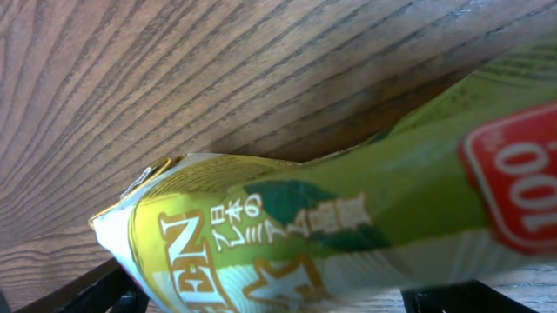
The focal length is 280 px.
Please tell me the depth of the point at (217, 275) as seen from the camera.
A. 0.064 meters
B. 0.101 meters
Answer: A. 0.064 meters
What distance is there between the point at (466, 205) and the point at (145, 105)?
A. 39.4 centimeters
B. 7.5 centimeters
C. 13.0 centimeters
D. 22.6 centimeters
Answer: C. 13.0 centimeters
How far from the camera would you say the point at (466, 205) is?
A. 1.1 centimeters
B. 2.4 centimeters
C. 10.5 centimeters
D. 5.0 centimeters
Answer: D. 5.0 centimeters
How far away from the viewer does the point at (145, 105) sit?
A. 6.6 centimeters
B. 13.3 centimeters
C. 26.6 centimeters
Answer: B. 13.3 centimeters
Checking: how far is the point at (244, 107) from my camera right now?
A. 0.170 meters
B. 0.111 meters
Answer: B. 0.111 meters
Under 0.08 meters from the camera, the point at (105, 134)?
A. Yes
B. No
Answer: B. No
